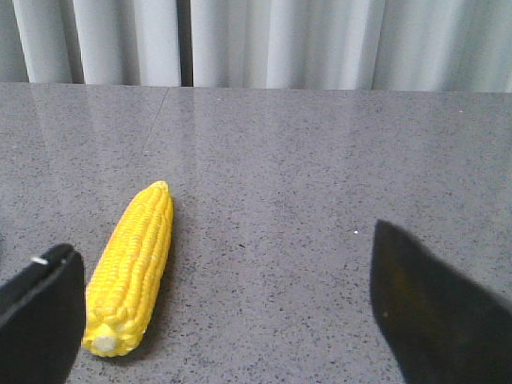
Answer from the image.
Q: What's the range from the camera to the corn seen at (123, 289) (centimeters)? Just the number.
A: 30.4
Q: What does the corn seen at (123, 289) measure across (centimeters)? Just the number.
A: 4.5
